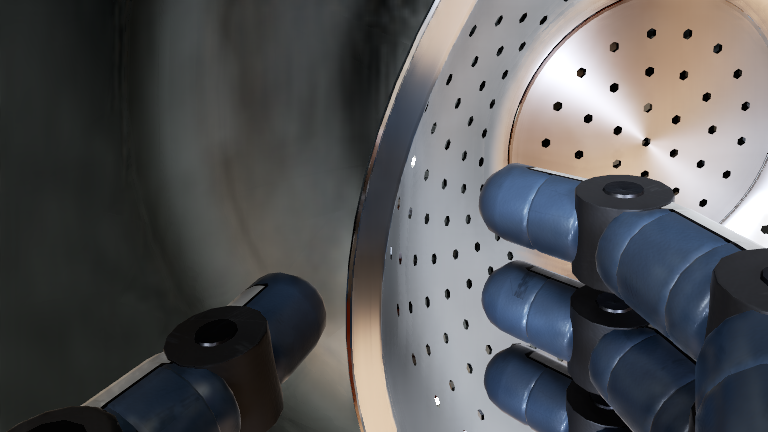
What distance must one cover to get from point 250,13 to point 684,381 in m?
0.176

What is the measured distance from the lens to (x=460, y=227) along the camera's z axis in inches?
7.80

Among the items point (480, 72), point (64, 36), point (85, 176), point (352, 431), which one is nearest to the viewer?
point (64, 36)

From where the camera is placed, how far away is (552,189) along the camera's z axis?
10.8 cm

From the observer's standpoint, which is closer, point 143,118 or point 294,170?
point 143,118

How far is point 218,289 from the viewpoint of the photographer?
8.98 inches

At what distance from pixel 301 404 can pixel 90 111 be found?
15.2cm

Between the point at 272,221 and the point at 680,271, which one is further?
the point at 272,221

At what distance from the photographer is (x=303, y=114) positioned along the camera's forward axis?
0.221m

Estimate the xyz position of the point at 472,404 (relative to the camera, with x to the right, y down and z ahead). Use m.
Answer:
(0.028, 0.059, 0.184)

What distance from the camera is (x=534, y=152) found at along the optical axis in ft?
0.697

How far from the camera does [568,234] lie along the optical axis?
104mm

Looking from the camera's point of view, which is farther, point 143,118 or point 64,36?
point 143,118

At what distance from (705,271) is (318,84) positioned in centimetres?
16.5

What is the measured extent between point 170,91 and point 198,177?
0.109ft

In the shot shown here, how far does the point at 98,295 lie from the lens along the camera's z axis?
154 millimetres

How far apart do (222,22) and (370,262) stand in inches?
5.37

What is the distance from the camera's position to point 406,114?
0.307ft

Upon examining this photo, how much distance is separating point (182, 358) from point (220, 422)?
0.013m

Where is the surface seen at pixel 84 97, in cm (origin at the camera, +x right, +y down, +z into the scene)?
(-7.5, -2.9, 14.6)

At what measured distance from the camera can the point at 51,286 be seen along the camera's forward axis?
13.1 centimetres

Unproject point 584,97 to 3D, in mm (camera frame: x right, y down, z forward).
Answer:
(70, -42, 207)

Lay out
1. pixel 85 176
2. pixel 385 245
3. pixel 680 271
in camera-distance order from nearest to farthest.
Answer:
1. pixel 680 271
2. pixel 385 245
3. pixel 85 176
